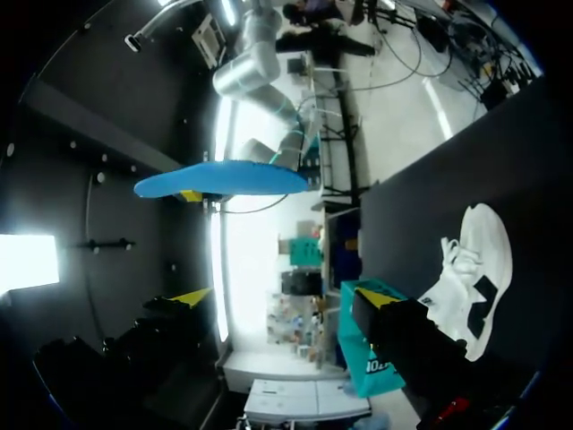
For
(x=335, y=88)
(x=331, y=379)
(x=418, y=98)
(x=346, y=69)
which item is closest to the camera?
(x=418, y=98)

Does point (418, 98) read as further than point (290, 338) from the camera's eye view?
No

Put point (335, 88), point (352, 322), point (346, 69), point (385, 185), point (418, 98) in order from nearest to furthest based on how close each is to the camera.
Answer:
point (385, 185) → point (352, 322) → point (418, 98) → point (346, 69) → point (335, 88)

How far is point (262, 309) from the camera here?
3260mm

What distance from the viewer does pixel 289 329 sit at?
3.142 meters

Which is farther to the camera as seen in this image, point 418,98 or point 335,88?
point 335,88

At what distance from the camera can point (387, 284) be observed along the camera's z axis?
0.608m

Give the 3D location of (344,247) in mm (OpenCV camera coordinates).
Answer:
(856, 421, 2718)

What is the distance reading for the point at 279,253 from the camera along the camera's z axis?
284.5 cm

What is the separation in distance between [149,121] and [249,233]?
8.651ft

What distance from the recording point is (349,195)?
2987mm

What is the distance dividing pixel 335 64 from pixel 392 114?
2.880 metres

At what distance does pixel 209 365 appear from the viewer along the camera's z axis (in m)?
2.747

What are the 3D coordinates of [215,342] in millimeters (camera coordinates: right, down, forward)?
(-1364, 2345, 2861)

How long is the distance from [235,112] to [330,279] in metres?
3.692

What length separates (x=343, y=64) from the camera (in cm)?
279.2

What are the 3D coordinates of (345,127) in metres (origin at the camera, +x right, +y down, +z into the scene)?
(1.113, -1.757, 3.196)

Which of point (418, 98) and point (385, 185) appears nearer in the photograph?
point (385, 185)

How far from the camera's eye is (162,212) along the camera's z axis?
265.1 centimetres

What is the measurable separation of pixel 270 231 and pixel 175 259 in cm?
184.1

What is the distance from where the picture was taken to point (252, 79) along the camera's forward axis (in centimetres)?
38.7

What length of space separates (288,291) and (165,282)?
208.1 cm

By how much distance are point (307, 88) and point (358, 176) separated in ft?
7.103
